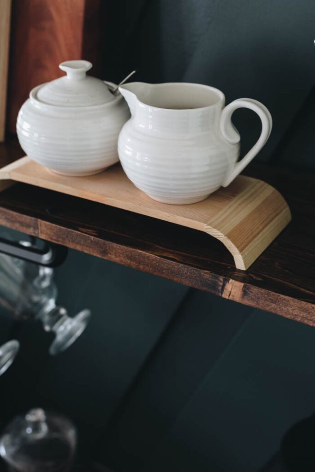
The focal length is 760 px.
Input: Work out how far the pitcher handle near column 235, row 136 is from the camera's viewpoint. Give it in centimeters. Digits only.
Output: 62.9
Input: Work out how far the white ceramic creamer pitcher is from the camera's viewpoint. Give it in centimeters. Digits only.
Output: 60.8
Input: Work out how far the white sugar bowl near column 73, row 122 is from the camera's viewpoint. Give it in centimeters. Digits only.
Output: 64.5
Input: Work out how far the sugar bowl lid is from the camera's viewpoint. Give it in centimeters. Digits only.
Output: 65.8
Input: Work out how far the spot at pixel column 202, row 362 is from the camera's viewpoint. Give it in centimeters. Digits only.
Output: 94.8
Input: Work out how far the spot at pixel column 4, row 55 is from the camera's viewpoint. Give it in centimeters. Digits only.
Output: 78.0
